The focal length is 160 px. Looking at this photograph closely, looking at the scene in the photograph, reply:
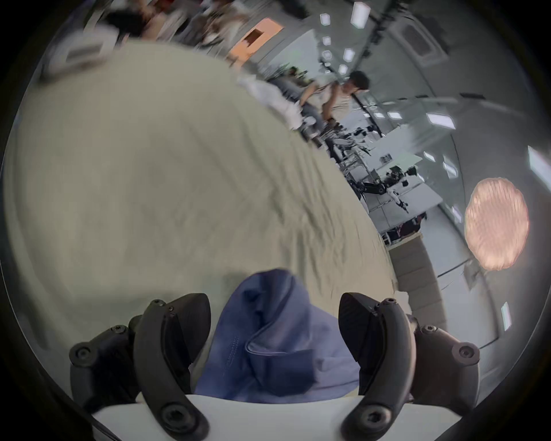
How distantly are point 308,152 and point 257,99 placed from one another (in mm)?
284

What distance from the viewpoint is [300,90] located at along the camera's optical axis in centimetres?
103.8

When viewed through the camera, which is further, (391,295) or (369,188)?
(369,188)

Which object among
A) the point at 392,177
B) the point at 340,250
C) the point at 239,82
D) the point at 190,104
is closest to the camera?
the point at 190,104

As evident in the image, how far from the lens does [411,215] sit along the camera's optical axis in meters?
2.313

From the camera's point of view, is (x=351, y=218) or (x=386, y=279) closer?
(x=351, y=218)

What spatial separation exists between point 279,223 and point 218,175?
102 millimetres

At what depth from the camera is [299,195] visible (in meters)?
0.318

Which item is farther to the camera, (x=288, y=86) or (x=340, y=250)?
(x=288, y=86)

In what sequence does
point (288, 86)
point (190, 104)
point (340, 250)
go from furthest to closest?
point (288, 86) > point (340, 250) > point (190, 104)

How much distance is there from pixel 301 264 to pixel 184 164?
0.633ft

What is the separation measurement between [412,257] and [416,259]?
4.8 centimetres

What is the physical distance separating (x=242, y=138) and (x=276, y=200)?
0.443ft

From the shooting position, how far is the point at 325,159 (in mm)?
790

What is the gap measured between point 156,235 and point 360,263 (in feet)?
1.644

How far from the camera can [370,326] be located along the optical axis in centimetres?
6.2

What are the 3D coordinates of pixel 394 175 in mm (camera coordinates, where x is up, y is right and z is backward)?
(796, 2075, -2280)

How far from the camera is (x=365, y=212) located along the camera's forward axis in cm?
106.3

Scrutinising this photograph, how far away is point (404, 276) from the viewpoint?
98.3cm

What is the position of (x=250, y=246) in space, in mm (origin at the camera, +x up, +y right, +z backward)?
(-27, -27, -169)

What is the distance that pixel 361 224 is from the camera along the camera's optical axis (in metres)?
0.702

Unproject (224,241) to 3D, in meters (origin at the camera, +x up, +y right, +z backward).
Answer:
(-0.019, -0.049, -0.148)

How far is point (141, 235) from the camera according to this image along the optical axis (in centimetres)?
9.4
